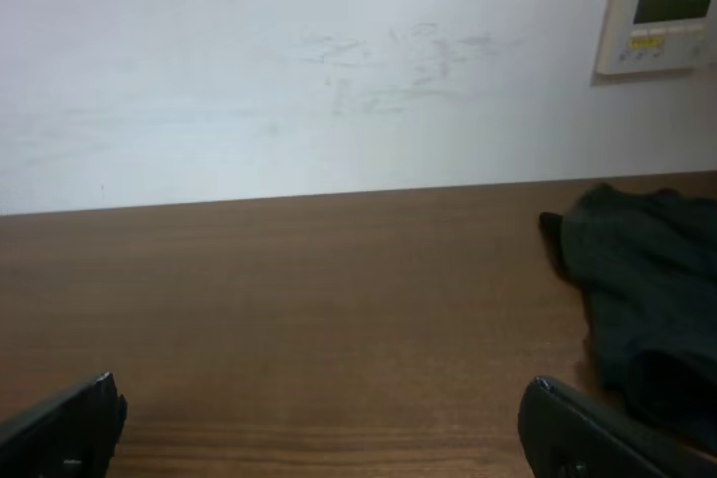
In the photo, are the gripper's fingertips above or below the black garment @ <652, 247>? below
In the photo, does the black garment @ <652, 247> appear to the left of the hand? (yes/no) no
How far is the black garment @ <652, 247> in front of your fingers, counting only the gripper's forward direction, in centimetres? about 29.5 centimetres
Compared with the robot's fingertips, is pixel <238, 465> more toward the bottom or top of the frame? bottom
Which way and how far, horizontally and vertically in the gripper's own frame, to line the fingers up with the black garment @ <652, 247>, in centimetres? 31.3 centimetres right, 10.5 centimetres down
